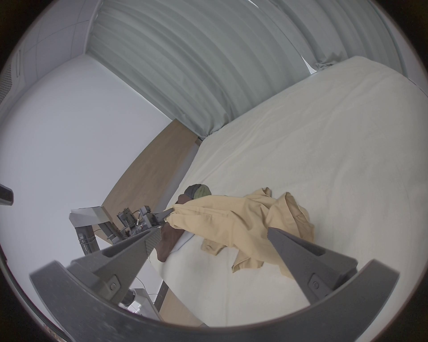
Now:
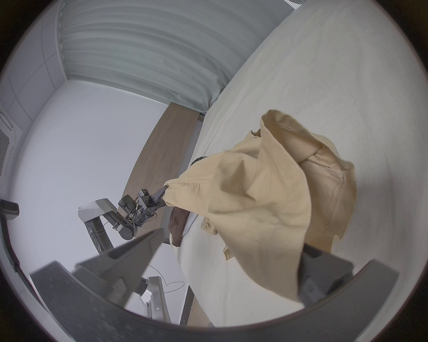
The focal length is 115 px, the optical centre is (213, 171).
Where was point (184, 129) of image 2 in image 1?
[181, 149]
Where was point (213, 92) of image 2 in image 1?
[216, 123]
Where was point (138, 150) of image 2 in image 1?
[133, 156]
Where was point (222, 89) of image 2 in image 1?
[225, 123]
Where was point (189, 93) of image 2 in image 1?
[195, 116]
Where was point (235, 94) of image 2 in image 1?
[240, 138]
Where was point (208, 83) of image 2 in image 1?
[215, 115]
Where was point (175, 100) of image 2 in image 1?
[180, 118]
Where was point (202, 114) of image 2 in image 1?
[200, 139]
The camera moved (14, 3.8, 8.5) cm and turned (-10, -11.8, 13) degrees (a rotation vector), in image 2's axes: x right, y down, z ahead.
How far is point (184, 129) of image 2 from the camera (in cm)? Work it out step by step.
In image 1: (181, 149)
Lens distortion: small
Corrected for the turn = (181, 149) rotated by (10, 11.8, -13) degrees = (198, 134)
Shift in x = 198 - 184 = 14 px
Pixels from centre = 198 - 213 = -15 px
Depth = (focal length × move right - pixels from centre × move ahead) / shift = (115 × 14 - (-15) × 8.5) / 14 = (1610 - (-127.5)) / 14 = 1737.5 / 14 = 124.1 cm
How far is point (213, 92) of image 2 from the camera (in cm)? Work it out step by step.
In image 1: (216, 123)
Lens distortion: too large to triangulate
Estimated depth ≈ 108.7 cm
